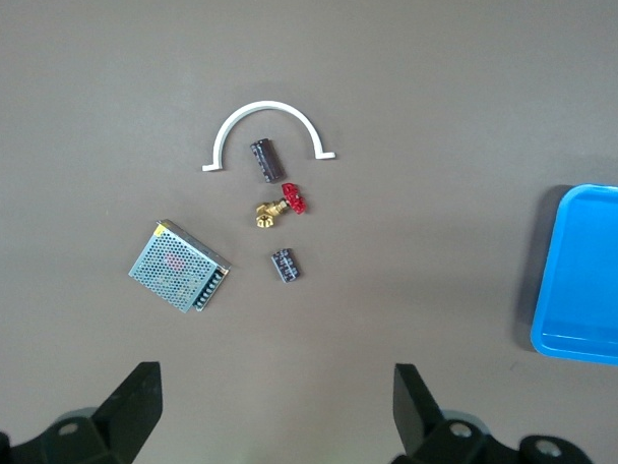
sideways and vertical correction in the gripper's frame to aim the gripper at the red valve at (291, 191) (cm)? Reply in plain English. The alignment correction needed for the red valve at (291, 191) in the gripper's own frame is 0.6 centimeters to the left and 9.0 centimeters up.
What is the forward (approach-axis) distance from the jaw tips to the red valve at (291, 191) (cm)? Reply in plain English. In the gripper's forward direction, the gap from the tips to the red valve at (291, 191) measures 42.2 centimeters.
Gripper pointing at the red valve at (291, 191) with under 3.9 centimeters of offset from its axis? no
